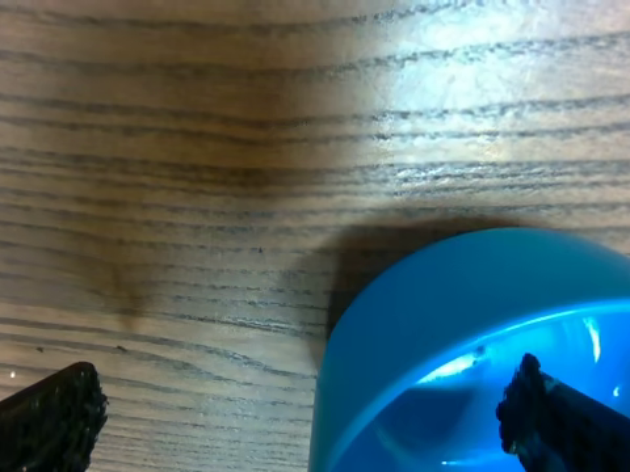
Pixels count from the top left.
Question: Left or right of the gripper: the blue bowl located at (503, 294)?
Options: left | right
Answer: right

